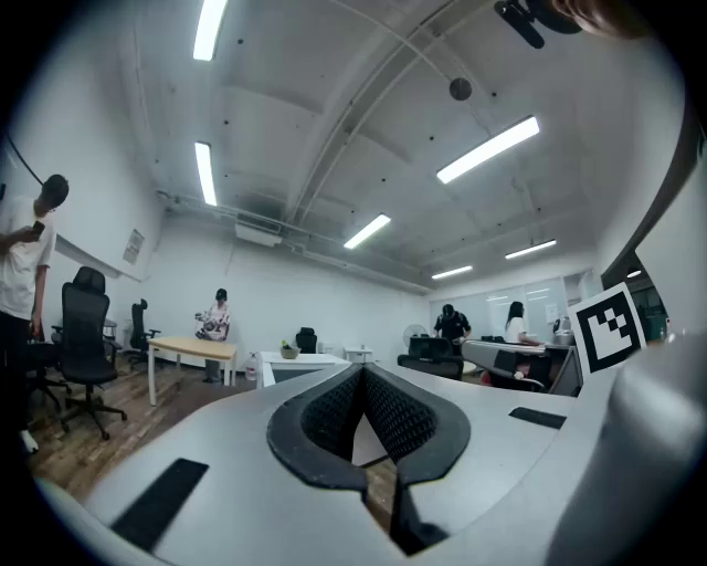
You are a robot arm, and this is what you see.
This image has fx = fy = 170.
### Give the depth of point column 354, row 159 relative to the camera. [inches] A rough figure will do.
90 in

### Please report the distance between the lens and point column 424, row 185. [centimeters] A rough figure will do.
269 cm

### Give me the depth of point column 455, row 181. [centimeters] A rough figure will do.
251 cm

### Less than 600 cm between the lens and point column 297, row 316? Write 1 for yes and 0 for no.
1

